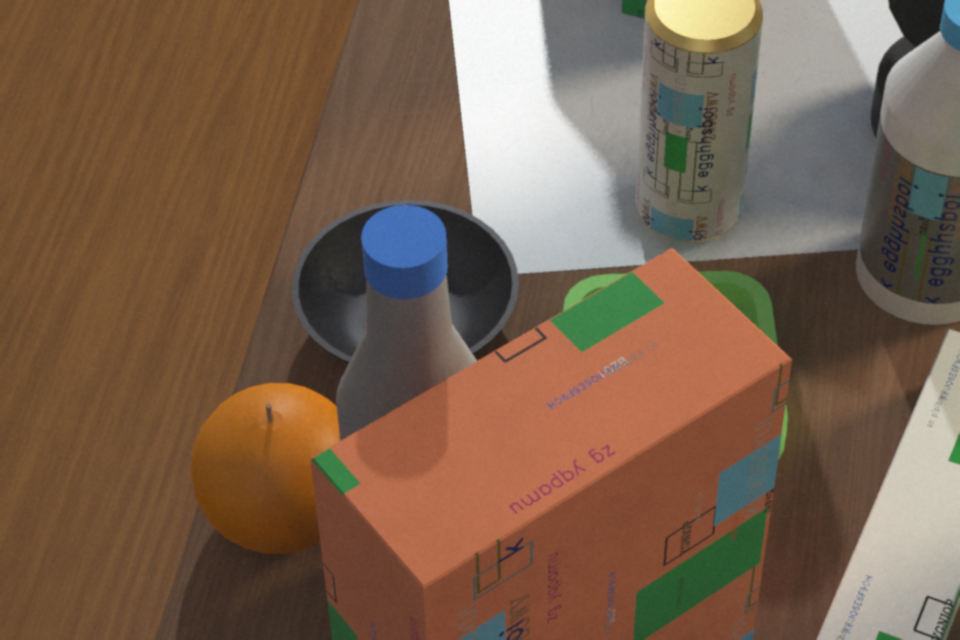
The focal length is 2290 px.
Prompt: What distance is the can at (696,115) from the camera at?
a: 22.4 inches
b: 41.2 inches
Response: b

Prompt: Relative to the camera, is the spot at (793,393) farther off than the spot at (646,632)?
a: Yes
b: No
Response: a

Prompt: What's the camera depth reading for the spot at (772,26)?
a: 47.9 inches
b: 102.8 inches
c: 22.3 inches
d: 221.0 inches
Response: a

